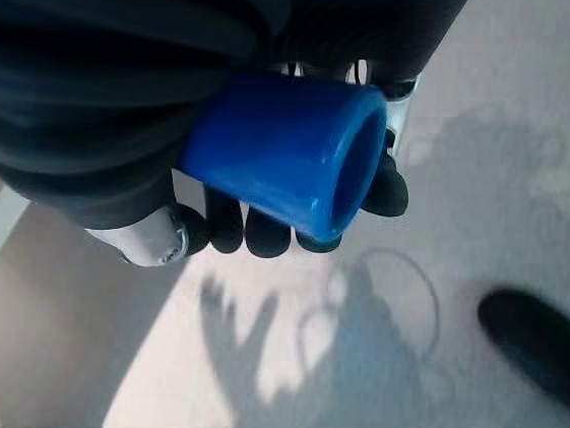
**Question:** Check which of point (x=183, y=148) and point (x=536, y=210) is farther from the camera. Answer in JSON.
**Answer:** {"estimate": "point (x=536, y=210)"}

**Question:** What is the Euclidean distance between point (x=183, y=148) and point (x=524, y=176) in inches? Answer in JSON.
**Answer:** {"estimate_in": 15.6}

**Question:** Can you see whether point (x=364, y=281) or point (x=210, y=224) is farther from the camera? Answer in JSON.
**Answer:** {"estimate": "point (x=364, y=281)"}

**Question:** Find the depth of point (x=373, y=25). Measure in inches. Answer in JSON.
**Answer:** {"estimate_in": 2.9}

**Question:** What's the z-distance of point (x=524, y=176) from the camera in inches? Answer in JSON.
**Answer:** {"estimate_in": 13.9}

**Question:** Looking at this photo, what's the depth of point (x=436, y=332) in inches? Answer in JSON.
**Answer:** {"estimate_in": 13.1}

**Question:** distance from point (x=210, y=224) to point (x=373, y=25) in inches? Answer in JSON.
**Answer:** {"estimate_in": 3.1}

